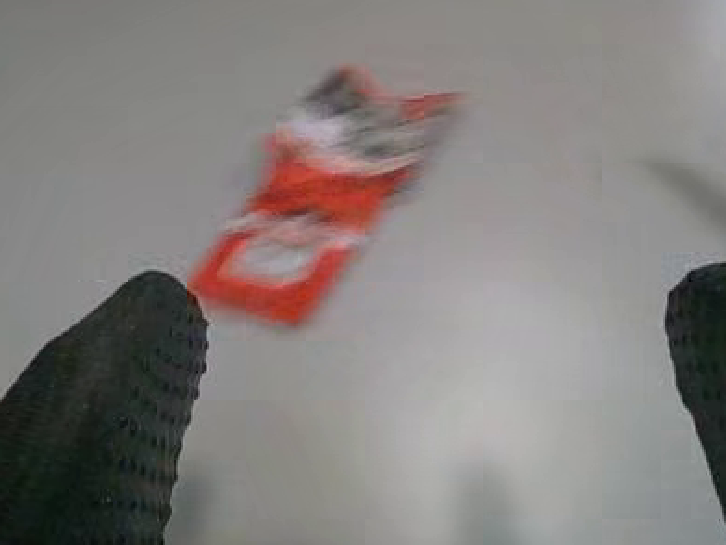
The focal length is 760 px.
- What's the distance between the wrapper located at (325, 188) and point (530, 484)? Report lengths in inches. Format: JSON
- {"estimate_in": 5.6}
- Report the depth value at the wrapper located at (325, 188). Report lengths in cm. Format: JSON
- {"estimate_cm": 29.3}
